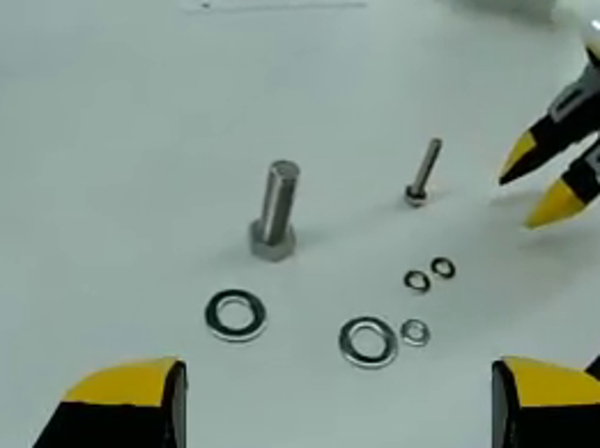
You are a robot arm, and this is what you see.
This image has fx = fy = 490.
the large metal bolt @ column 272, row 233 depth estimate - 0.311 m
